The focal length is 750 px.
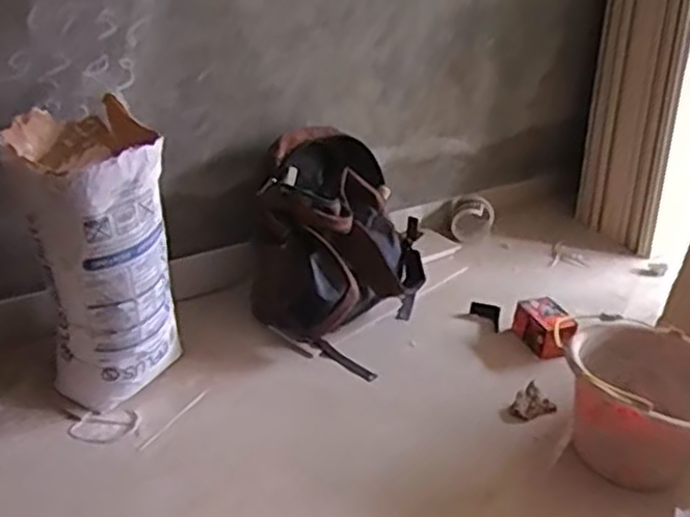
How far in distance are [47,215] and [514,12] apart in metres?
1.50

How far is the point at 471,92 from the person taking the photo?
216.7 cm

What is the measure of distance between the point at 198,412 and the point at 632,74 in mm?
1670

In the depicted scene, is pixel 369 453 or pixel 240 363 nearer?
pixel 369 453

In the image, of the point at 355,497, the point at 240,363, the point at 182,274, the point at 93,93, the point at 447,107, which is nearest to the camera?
the point at 355,497

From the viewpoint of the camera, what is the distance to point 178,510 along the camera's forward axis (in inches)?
46.42

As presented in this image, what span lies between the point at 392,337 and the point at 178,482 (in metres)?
0.69

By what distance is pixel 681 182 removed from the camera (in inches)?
90.68

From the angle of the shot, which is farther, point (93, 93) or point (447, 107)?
point (447, 107)

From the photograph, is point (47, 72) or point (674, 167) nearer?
point (47, 72)

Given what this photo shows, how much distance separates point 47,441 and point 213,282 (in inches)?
24.42

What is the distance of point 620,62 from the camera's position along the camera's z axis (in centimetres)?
231.5

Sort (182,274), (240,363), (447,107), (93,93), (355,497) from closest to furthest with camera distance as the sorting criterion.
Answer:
(355,497), (93,93), (240,363), (182,274), (447,107)

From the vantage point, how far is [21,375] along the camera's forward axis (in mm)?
1507

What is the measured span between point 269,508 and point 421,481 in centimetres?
27.1

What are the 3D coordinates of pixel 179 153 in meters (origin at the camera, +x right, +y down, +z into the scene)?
(-0.366, -0.233, 1.633)

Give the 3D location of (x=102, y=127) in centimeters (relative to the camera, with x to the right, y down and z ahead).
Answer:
(-45.9, -24.9, 138.9)

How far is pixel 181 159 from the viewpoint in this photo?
164.1 centimetres

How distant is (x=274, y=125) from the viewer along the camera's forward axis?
175.7 cm

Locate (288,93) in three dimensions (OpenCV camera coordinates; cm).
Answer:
(-13.3, -38.7, 174.9)

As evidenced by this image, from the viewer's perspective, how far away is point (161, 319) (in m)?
1.41

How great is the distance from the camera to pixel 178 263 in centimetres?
174.1

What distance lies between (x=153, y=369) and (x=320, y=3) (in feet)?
2.94
